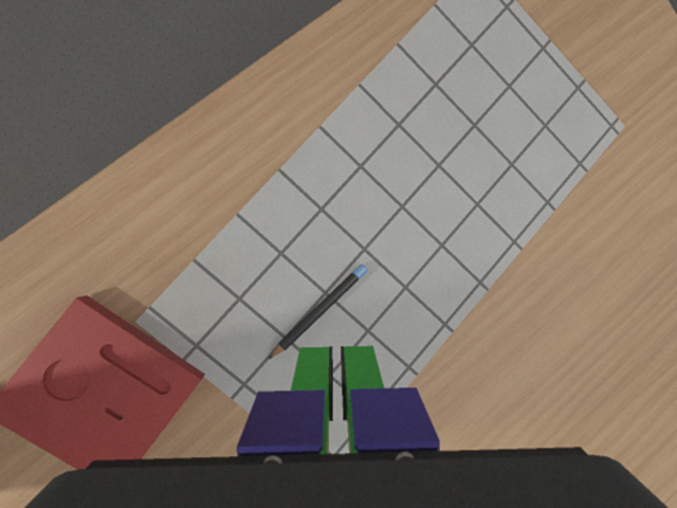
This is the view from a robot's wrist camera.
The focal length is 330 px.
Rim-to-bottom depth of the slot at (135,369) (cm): 0.5
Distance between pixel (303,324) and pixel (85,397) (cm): 17.4
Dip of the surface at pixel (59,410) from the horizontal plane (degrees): 0
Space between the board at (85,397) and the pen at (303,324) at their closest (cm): 5.4
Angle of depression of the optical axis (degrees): 81
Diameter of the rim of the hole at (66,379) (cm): 3.2
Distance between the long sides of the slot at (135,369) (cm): 1.2
